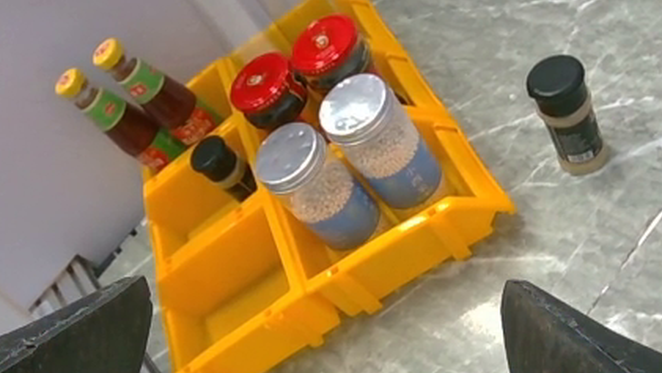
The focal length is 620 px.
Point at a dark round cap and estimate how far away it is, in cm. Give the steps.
Position in the image: (557, 85)
Opposite edges: (552, 57), (561, 117)
Apparent size = √((561 - 552)² + (117 - 57)²) = 61 px
Actual size ≈ 4.4 cm
Distance from the camera = focal length × actual size / apparent size = 620 × 4.4 / 61 = 44.7 cm
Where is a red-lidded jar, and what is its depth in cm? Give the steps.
Position in the image: (266, 93)
Opposite edges: (246, 116), (300, 83)
Apparent size = √((300 - 246)² + (116 - 83)²) = 63 px
Actual size ≈ 5.6 cm
Distance from the camera = focal length × actual size / apparent size = 620 × 5.6 / 63 = 55.1 cm
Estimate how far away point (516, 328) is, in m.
0.135
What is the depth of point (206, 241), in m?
0.573
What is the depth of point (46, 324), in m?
0.109
